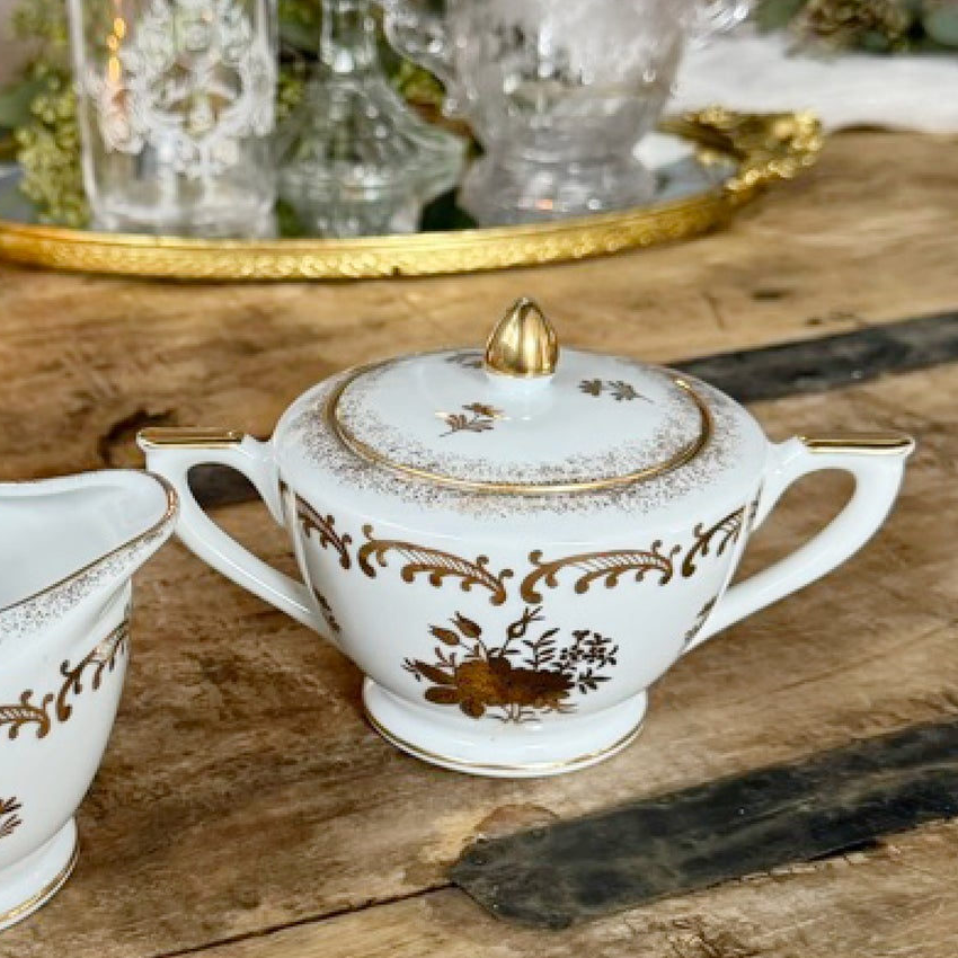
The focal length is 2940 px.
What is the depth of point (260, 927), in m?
0.674
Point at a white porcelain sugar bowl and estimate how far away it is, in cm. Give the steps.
Location: (524, 535)
Edges: (185, 542), (876, 529)
Size in the image = √((876 - 185)² + (542 - 529)²) = 691 px
Real size ≈ 16.3 cm
Depth = focal length × real size / size in the image = 2940 × 16.3 / 691 = 69.4 cm
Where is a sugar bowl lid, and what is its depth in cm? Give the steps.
Location: (519, 414)
Edges: (324, 410), (711, 419)
Size in the image = √((711 - 324)² + (419 - 410)²) = 387 px
Real size ≈ 9.2 cm
Depth = focal length × real size / size in the image = 2940 × 9.2 / 387 = 69.9 cm
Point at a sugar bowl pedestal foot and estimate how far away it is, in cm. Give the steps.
Location: (502, 739)
Edges: (374, 729), (631, 743)
Size in the image = √((631 - 374)² + (743 - 729)²) = 257 px
Real size ≈ 6.3 cm
Depth = focal length × real size / size in the image = 2940 × 6.3 / 257 = 72.1 cm
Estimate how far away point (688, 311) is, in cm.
100.2
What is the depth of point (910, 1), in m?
1.250
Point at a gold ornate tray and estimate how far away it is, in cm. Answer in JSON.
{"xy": [679, 206], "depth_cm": 107.1}
